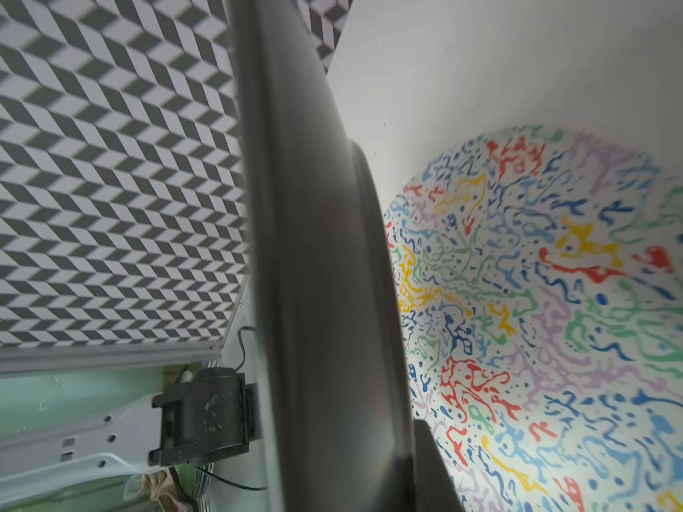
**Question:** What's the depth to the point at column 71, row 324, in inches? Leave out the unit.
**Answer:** 20.5

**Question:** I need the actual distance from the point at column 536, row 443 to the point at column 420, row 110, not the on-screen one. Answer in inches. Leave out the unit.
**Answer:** 10.1

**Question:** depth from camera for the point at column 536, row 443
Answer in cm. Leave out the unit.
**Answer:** 15.6

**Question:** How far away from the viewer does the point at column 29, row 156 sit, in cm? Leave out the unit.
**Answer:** 37.1

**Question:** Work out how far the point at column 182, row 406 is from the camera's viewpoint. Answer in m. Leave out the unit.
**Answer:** 0.283

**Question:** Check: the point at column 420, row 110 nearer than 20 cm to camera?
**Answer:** nope

